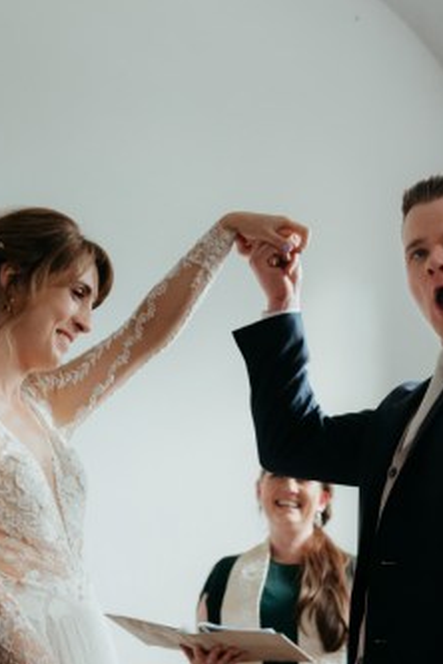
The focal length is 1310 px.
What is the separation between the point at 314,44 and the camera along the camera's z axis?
5.48 meters

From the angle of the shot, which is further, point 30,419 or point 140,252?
point 140,252

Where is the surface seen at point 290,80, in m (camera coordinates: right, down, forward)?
(0.28, -1.01, 5.36)

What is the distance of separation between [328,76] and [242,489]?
5.88 feet

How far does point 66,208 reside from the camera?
4.62 metres

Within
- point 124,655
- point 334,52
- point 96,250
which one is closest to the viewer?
point 96,250

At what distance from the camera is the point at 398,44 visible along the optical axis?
5.68 metres

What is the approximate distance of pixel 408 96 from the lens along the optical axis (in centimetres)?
564

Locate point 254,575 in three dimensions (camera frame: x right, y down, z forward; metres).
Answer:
(0.10, 0.76, 4.08)

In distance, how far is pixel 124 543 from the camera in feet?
14.9

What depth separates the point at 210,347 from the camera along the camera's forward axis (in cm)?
491

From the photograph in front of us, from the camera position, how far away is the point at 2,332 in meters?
2.64

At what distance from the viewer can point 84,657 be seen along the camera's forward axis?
2336 mm

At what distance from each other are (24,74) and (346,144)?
4.86 feet

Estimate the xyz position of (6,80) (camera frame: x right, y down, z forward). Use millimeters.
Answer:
(-732, -856, 4533)

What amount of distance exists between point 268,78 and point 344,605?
2279 millimetres

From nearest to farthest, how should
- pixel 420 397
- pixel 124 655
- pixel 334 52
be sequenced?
pixel 420 397, pixel 124 655, pixel 334 52

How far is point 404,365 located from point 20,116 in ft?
6.15

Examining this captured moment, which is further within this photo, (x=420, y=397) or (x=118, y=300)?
(x=118, y=300)

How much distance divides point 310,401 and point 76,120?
2.55 meters

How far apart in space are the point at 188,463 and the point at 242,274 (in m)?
0.79

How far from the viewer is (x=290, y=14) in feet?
17.8

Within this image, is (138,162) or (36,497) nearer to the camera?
(36,497)
